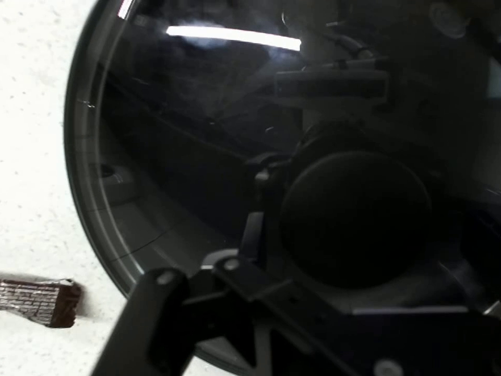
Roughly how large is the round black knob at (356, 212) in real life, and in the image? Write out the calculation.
Physical size: about 5.4 cm
Edges: (320, 279), (387, 157)
Size in pixels = sqrt((387 - 320)^2 + (279 - 157)^2) = 139 px
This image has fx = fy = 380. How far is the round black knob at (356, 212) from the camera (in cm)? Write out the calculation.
Distance from the camera = focal length * physical size / size in pixels = 380 * 5.4 / 139 = 14.8 cm
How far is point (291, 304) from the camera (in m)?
0.089
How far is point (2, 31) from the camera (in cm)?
23.3
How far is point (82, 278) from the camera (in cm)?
29.1
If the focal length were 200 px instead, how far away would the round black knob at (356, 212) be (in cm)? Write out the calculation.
Distance from the camera = focal length * physical size / size in pixels = 200 * 5.4 / 139 = 7.8 cm
